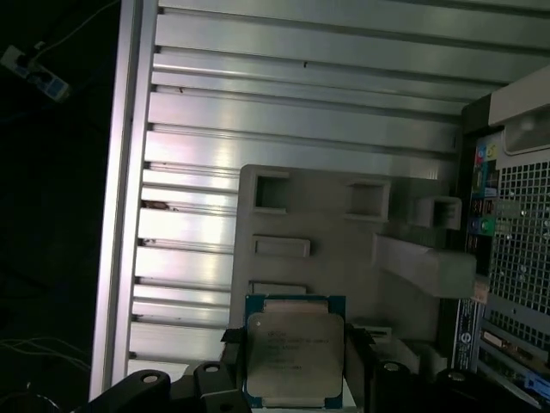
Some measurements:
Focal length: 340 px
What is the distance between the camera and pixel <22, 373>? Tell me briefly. The distance from the camera to pixel <22, 373> is 116.6cm.
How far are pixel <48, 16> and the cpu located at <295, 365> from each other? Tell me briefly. Measured point to point, pixel <48, 16> and the cpu located at <295, 365> are 145.9cm apart.
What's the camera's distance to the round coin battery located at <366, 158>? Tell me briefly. I can't tell, because I don't see any round coin battery.
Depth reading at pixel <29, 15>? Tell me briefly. Pixel <29, 15> appears at a camera distance of 113.9cm.
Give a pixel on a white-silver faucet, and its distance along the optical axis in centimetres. I can't see the white-silver faucet here.
